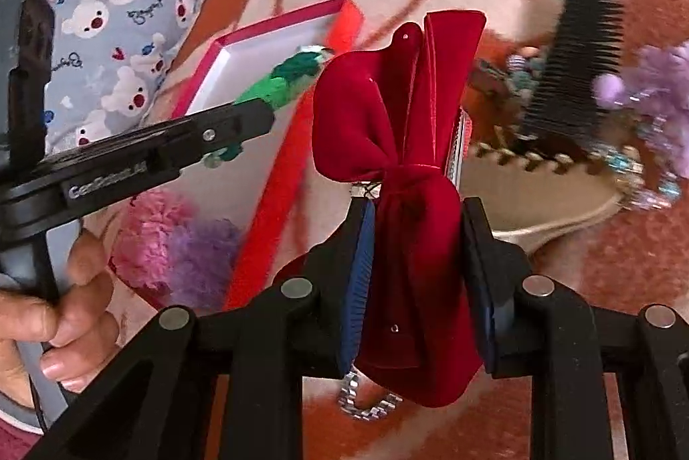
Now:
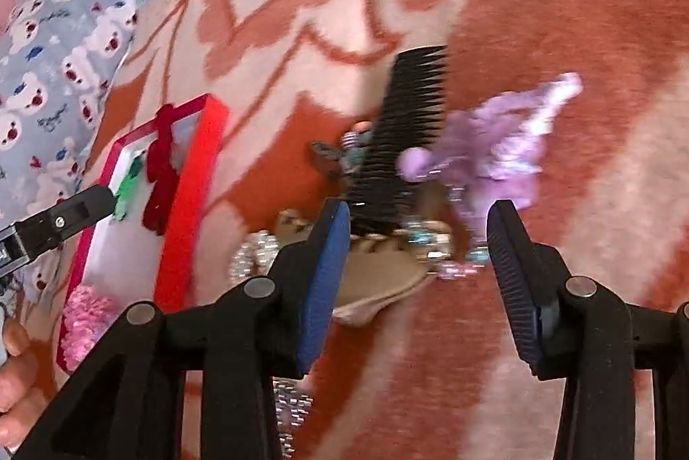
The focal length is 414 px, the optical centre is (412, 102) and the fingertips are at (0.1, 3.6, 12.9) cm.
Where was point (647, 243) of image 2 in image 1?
out of view
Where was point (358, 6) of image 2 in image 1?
out of view
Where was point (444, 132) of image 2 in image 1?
[634, 66]
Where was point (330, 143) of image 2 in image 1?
[493, 63]
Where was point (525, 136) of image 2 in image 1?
out of view
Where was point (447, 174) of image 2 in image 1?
[646, 104]
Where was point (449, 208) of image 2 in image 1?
[643, 140]
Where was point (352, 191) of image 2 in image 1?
[527, 111]
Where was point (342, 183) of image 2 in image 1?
[510, 104]
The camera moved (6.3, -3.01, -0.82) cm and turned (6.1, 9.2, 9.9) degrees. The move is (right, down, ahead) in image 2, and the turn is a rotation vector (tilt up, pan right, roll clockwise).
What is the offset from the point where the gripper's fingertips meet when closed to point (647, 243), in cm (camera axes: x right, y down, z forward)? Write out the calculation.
Same point in image 1: out of view, so can't triangulate
Estimated depth ≈ 13.2 cm
Right of the camera ≈ 8.9 cm
Down from the camera ≈ 5.3 cm
Offset = (right, down, depth) − fingertips = (8.9, 5.3, 13.2) − (0.1, 3.6, 12.9) = (8.8, 1.7, 0.3) cm
Would the fingertips close on that exact spot? no
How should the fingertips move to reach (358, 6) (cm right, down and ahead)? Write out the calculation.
Same point in image 1: out of view, so can't triangulate
Estimated depth ≈ 35.6 cm
Right of the camera ≈ -4.8 cm
Down from the camera ≈ -8.5 cm
Offset = (right, down, depth) − fingertips = (-4.8, -8.5, 35.6) − (0.1, 3.6, 12.9) = (-4.9, -12.1, 22.7) cm
Would the fingertips close on that exact spot? no
